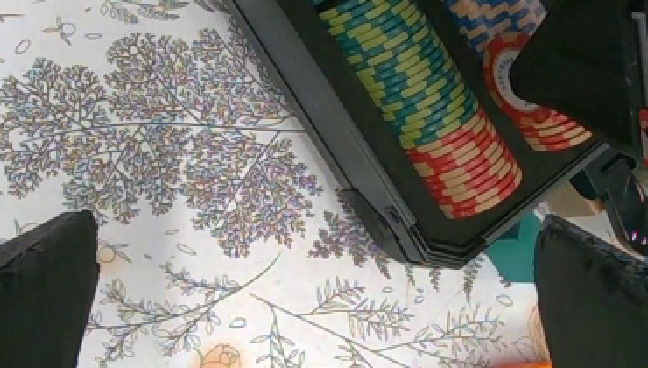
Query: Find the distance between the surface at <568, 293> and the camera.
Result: I'd say 12.7 centimetres.
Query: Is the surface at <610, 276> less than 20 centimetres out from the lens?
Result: yes
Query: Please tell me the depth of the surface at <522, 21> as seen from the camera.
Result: Its depth is about 31.0 centimetres.
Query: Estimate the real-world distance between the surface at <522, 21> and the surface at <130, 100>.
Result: Best guess: 17.0 centimetres.
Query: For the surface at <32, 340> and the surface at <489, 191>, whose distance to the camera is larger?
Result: That's the surface at <489, 191>.
